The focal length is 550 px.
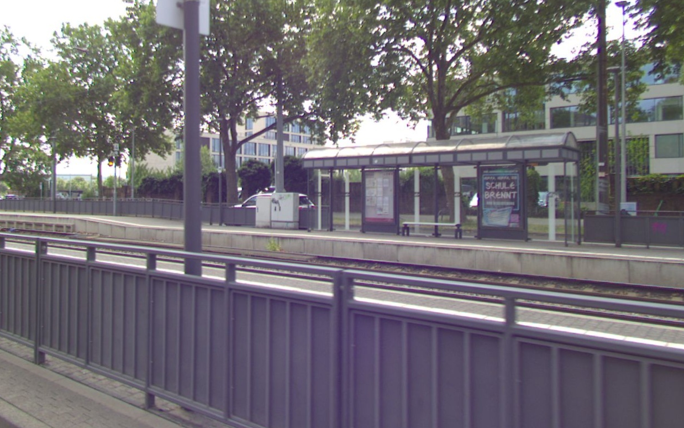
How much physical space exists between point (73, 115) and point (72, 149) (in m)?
5.67

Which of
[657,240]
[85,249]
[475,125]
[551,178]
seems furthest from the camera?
[475,125]

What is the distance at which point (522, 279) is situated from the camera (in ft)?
41.1

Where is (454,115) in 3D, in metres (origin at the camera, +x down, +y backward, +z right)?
(-4.94, -29.21, 5.70)

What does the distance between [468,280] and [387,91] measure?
1155 cm

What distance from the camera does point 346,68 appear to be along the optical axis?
25.4 meters

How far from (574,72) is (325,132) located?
63.7 feet

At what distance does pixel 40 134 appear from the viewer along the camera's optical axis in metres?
40.3

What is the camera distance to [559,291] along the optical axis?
11.4 meters

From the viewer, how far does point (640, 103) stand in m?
28.8

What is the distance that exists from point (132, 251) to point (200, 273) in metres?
5.40

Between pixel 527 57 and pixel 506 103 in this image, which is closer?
pixel 527 57

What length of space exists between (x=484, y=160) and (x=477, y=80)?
1484 cm

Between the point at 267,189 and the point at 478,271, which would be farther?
the point at 267,189

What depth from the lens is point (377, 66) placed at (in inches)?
912

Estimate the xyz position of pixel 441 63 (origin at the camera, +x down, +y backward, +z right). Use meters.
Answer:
(-7.33, -27.99, 4.87)

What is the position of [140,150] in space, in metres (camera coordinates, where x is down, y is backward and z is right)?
(-5.35, -46.17, -17.68)

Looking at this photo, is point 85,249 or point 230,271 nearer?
point 230,271

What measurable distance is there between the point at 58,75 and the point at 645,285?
131ft

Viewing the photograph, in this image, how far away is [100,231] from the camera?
2195 centimetres

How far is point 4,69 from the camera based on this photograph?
52.7 meters

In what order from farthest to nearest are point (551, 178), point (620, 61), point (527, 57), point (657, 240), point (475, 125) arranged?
1. point (475, 125)
2. point (620, 61)
3. point (527, 57)
4. point (551, 178)
5. point (657, 240)

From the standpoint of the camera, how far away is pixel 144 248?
58.6 ft
